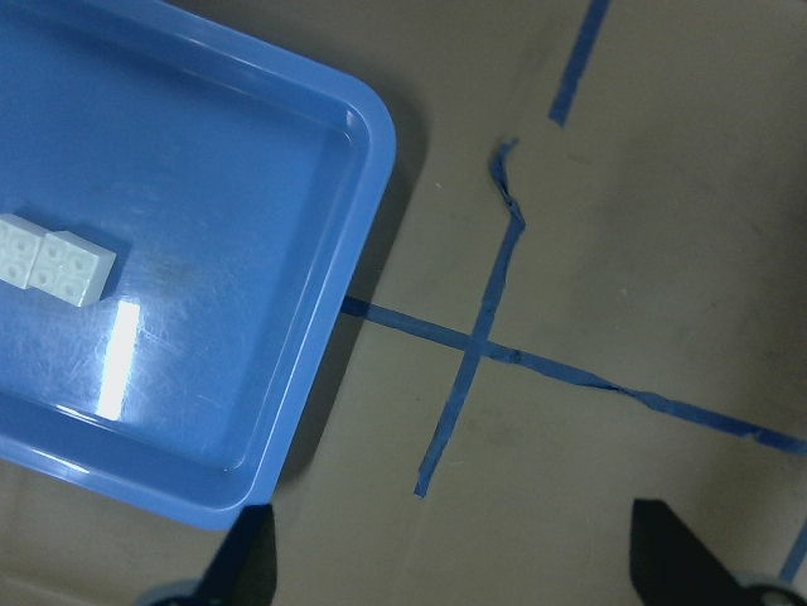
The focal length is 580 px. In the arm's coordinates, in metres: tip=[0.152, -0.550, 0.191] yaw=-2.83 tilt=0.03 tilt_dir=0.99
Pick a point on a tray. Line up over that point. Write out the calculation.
Tray: pixel (189, 145)
Spot straight below the gripper: (434, 365)
Offset right in the image ≈ -0.138 m
Offset up in the image ≈ 0.130 m
Image right, in the arm's axes = (cos(yaw), sin(yaw)) = (cos(-2.83), sin(-2.83)) = (-0.952, -0.307)
Image up, in the arm's axes = (-sin(yaw), cos(yaw)) = (0.307, -0.952)
Move = offset right × image right + offset up × image up = -0.138 × (-0.952, -0.307) + 0.130 × (0.307, -0.952) = (0.171, -0.081) m
New position = tip + move = (0.152, -0.550) + (0.171, -0.081) = (0.323, -0.631) m
Distance to move = √(0.171² + (-0.081)²) = 0.189 m
Lined up before the move (within 0.02 m)? 0.189 ≥ 0.02, so no
